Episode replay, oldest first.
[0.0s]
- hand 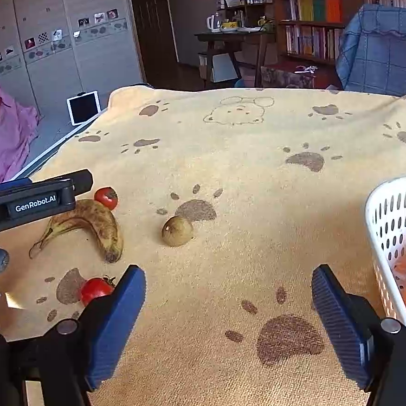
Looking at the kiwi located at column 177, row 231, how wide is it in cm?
About 2.9 cm.
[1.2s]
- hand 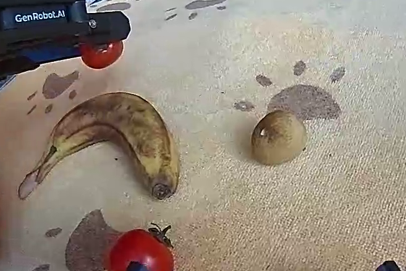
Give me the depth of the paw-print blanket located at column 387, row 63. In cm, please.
About 23.2 cm from the camera.
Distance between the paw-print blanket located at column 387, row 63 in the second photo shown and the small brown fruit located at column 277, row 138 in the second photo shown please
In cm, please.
Just about 10.5 cm.
